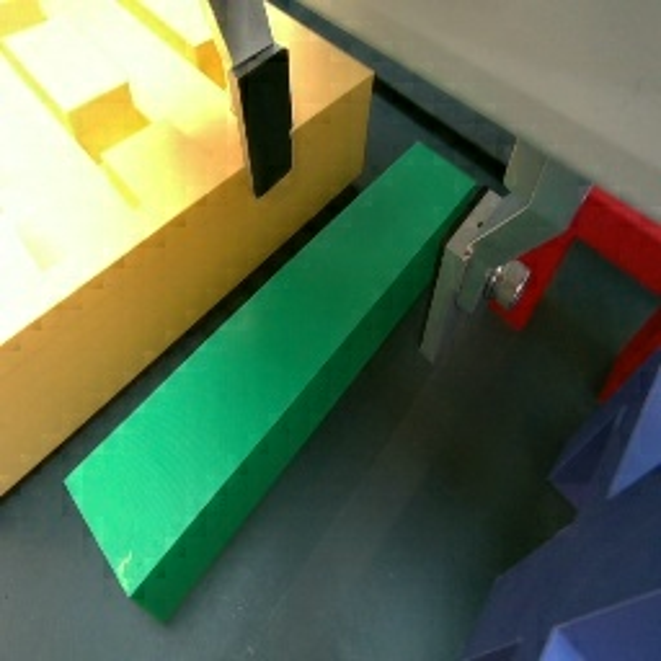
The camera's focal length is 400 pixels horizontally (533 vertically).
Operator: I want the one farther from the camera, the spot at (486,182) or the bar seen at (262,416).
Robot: The spot at (486,182) sits farther back.
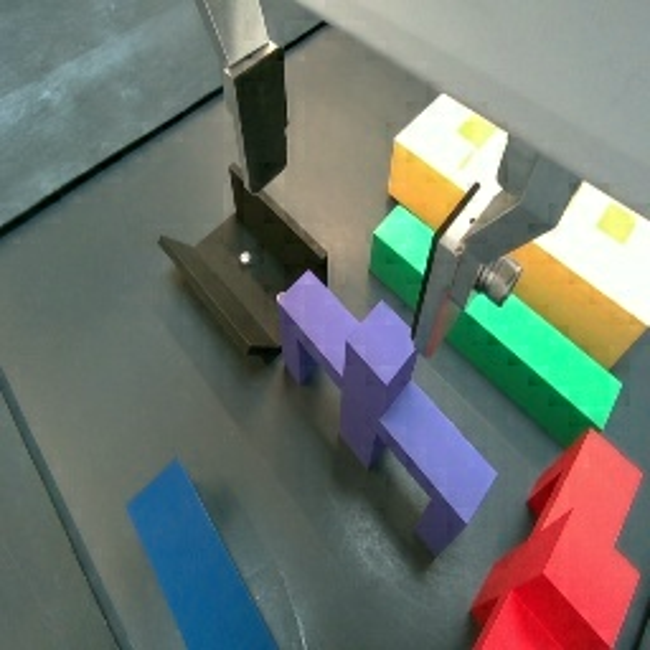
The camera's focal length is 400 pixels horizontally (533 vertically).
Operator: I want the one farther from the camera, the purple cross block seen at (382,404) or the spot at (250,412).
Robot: The spot at (250,412) sits farther back.
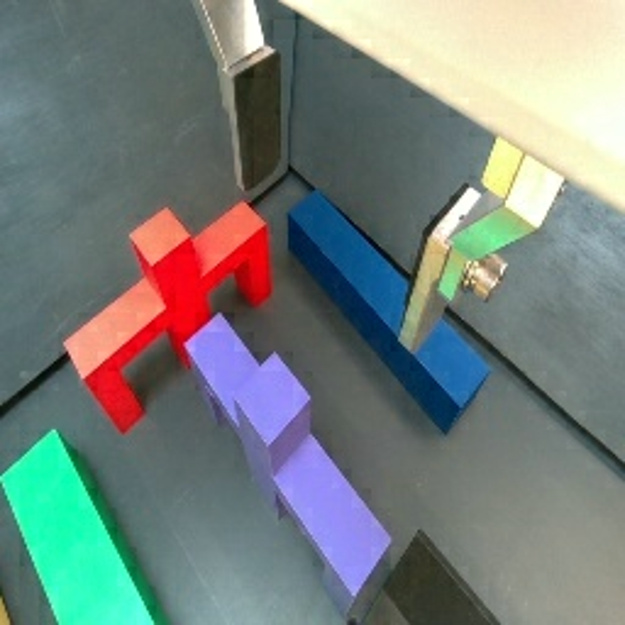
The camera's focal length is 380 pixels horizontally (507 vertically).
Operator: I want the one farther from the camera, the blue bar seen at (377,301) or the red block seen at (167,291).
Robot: The blue bar sits farther back.
